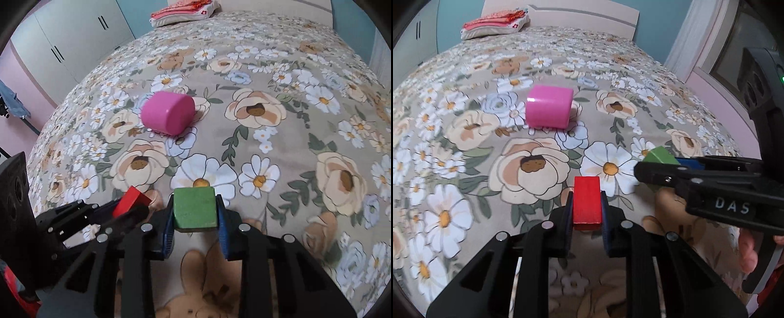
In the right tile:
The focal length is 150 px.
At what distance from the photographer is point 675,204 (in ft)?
0.53

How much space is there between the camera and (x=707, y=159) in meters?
0.12

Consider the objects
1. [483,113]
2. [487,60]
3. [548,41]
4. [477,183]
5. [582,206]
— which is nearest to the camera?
[582,206]

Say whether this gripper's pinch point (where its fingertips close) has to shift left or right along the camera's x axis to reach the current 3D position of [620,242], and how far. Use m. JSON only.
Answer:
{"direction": "right", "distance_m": 0.018}

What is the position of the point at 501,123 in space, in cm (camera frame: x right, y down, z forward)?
(-12.0, -5.1, 18.0)

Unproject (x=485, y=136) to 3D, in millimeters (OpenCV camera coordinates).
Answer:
(-132, -31, 161)

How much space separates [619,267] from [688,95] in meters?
0.69

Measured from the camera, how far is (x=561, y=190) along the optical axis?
151mm

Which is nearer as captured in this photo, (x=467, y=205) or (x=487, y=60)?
(x=467, y=205)

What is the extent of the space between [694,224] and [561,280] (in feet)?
0.56

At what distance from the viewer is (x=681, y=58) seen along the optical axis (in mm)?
1138

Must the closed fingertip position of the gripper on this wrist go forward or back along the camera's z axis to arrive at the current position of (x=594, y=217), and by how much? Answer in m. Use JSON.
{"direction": "back", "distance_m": 0.033}

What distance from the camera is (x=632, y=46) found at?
3.429 feet

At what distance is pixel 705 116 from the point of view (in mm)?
403

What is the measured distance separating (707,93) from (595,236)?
164.4 cm

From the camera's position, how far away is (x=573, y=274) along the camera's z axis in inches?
3.92

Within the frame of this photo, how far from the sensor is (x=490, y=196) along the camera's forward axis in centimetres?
12.3

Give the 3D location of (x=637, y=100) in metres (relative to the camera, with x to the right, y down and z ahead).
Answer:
(0.113, -0.135, 0.305)

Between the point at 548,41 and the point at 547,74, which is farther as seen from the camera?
the point at 548,41

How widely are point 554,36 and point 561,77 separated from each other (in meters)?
0.78

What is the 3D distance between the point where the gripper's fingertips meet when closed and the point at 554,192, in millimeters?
37

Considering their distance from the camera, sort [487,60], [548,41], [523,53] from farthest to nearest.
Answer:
[548,41] → [523,53] → [487,60]

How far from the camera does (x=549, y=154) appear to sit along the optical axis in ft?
0.57

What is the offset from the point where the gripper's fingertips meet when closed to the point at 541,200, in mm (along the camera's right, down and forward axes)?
(-44, 4, 7)

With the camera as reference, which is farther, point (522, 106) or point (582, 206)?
point (522, 106)

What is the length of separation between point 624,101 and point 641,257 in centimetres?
28.6

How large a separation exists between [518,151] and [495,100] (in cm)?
12.9
